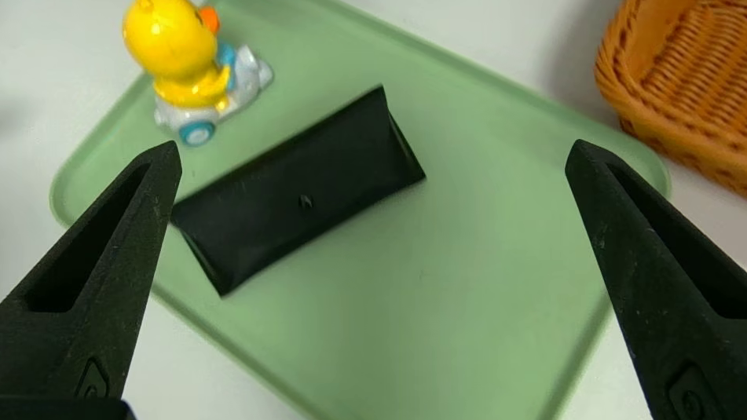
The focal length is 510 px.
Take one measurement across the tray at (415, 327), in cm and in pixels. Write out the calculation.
Physical size ≈ 27.4 cm
Opposite edges: (294, 403), (456, 56)
Apparent size = √((456 - 294)² + (403 - 56)²) = 383 px
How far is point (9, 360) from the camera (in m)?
0.064
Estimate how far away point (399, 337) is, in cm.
32.8
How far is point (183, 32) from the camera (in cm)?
30.8
